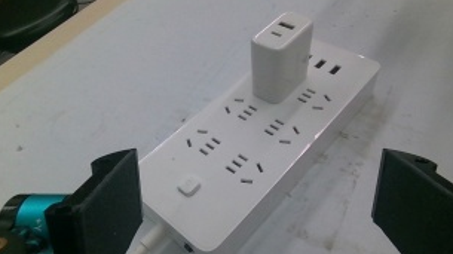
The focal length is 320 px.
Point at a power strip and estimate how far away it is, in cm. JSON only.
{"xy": [220, 171], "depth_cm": 21.6}
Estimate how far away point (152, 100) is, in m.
0.312
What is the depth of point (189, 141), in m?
0.234
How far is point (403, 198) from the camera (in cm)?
9.2
